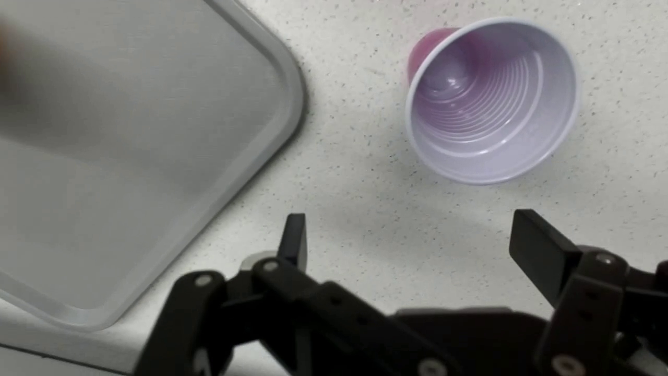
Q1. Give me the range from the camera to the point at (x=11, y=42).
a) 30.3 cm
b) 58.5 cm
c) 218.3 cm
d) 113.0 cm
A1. a

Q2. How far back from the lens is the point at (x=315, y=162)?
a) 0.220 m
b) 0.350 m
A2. b

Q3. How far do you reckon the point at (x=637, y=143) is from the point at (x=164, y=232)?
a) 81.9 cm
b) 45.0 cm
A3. b

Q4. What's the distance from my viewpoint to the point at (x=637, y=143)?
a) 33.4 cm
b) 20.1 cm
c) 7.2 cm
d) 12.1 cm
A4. a

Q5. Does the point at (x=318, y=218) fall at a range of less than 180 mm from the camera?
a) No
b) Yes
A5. a

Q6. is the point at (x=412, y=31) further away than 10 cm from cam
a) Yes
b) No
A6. a

